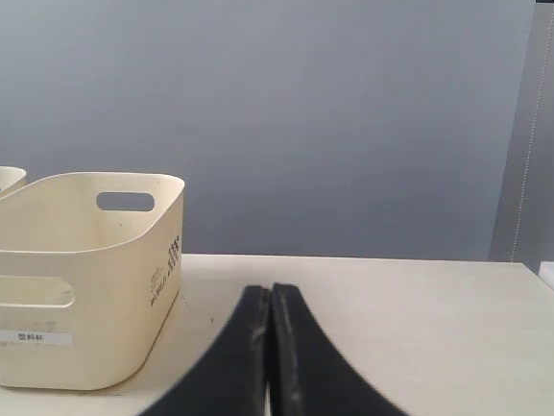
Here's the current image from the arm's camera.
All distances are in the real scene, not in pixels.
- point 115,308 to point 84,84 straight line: 63 centimetres.
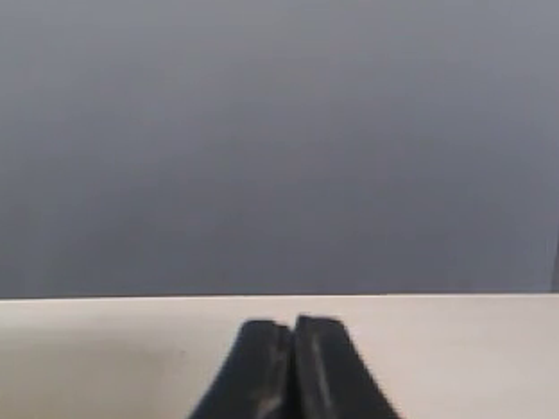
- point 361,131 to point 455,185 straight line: 13 centimetres.
